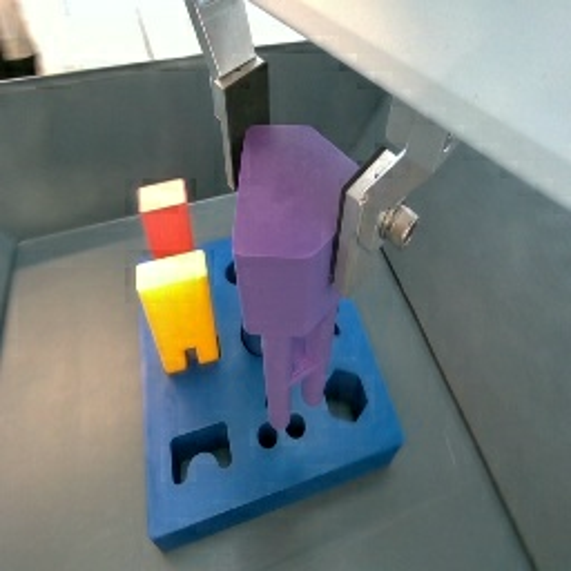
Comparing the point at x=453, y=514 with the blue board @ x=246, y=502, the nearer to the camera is the blue board @ x=246, y=502.
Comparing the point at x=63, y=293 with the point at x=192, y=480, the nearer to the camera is the point at x=192, y=480.
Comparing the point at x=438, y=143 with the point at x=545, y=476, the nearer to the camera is the point at x=438, y=143.
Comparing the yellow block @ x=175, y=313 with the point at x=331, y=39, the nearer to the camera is the point at x=331, y=39.
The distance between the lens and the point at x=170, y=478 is 29 centimetres.
